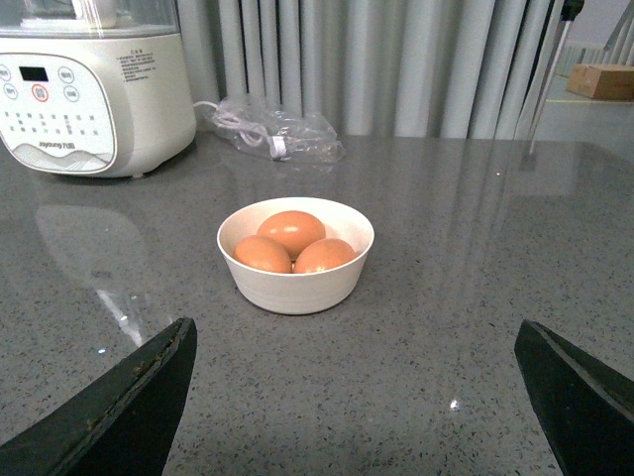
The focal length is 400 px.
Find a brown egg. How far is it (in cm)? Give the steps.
Location: (261, 253)
Edges: (235, 247), (289, 258)
Size in pixels = √((289 - 235)² + (258 - 247)²) = 55 px
Real size ≈ 4.2 cm
Depth = focal length × real size / size in pixels = 400 × 4.2 / 55 = 30.5 cm
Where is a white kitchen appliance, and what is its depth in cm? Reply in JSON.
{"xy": [95, 96], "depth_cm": 43.1}
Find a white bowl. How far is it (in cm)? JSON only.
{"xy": [273, 292], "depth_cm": 27.2}
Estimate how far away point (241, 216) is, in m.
0.33
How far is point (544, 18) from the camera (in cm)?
60.3
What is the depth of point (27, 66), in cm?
42.1
